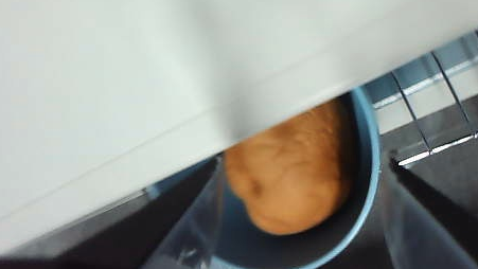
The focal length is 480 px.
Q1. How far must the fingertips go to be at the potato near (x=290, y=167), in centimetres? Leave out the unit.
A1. 8.3

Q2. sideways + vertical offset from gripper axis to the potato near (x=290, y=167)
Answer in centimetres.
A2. 0.7 left, then 4.4 down

